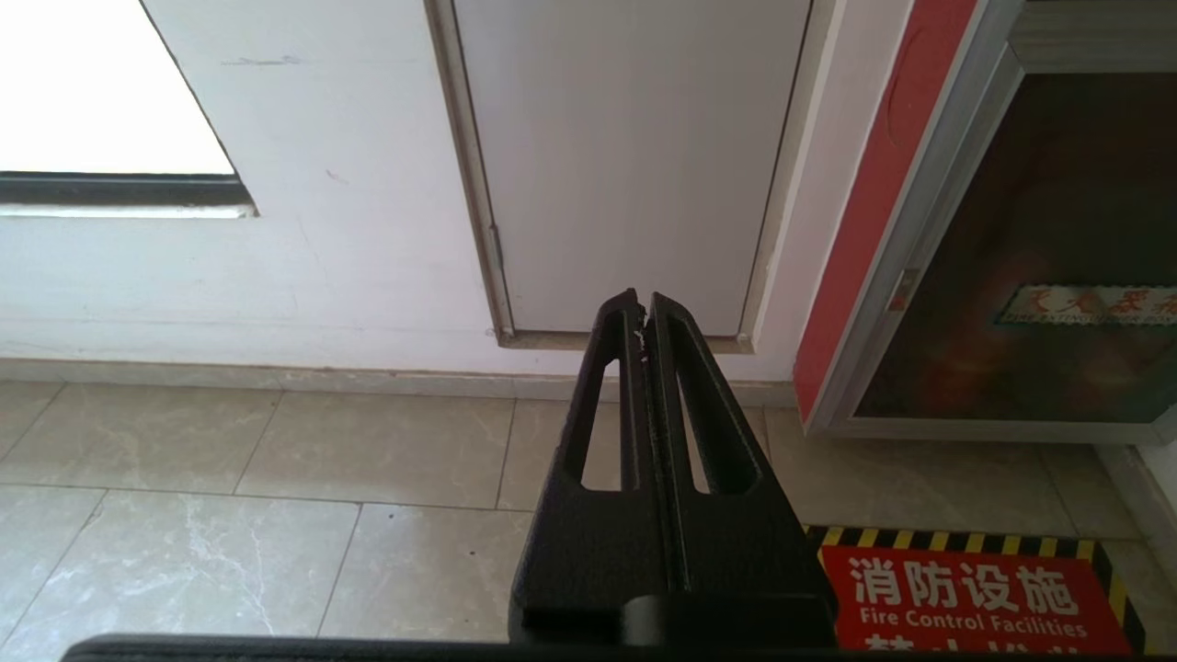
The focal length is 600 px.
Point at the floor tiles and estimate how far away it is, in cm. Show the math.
Position in the image: (276, 514)
Edges: (48, 579), (345, 550)
Size in pixels = √((345 - 48)² + (579 - 550)²) = 298 px
Real size ≈ 60.1 cm
Depth = focal length · real size / size in pixels = 600 · 60.1 / 298 = 121.0 cm
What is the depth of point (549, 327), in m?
1.338
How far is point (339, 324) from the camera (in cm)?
132.3
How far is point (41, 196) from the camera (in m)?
1.155
